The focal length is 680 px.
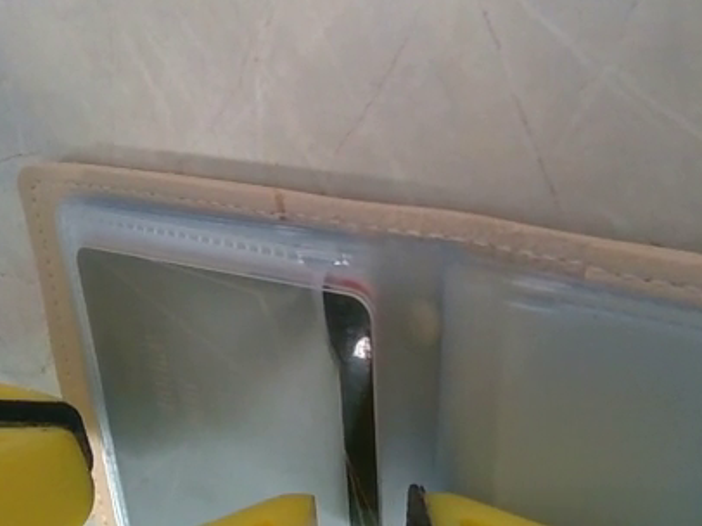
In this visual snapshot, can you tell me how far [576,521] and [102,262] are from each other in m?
0.091

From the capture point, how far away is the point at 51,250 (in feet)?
0.440

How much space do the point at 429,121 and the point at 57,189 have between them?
77 mm

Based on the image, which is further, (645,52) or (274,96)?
(274,96)

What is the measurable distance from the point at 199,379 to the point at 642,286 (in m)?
0.076

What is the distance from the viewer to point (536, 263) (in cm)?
8.2

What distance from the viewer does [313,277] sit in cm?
9.9

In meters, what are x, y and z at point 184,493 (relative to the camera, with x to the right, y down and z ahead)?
(-0.033, 0.046, 0.134)

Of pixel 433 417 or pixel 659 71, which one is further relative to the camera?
pixel 433 417

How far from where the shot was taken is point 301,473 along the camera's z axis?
11.3cm

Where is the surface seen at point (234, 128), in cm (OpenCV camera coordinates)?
(-1.7, -2.0, 9.9)

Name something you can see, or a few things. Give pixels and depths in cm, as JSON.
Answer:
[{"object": "credit cards", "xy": [357, 374], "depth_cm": 10.0}]

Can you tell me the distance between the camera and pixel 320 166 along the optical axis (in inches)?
3.69

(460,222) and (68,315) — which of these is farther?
(68,315)

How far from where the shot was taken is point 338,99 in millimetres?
89

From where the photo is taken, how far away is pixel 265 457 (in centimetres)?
11.7

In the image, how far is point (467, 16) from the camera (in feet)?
0.251
